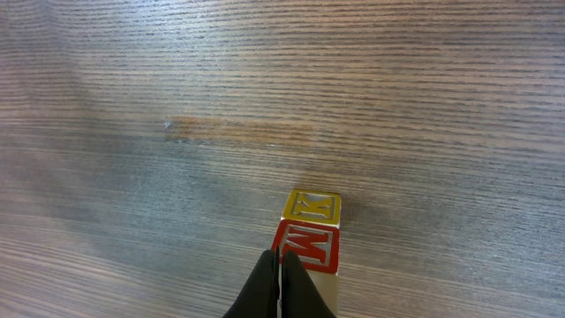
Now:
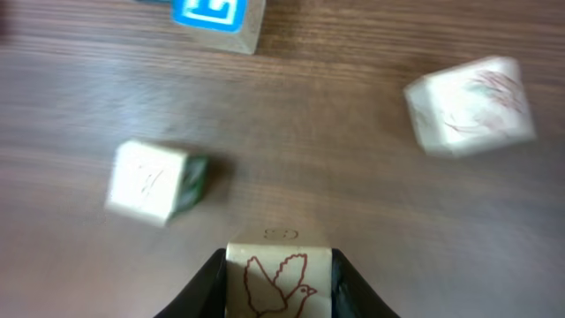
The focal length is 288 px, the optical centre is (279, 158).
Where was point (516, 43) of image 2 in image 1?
out of view
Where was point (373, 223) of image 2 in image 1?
out of view
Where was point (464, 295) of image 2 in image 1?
out of view
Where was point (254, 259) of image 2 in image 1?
moved
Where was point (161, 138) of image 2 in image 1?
out of view
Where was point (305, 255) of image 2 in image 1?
moved
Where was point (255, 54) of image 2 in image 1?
out of view
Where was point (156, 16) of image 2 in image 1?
out of view
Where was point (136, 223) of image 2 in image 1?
out of view
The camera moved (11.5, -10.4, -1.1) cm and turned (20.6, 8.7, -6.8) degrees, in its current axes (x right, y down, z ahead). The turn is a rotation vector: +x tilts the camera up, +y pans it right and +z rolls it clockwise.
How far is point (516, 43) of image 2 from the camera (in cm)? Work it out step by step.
Same point in image 1: out of view, so can't triangulate
Depth ≈ 12.5 cm
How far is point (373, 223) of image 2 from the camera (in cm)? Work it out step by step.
Same point in image 1: out of view, so can't triangulate
Depth ≈ 13.7 cm
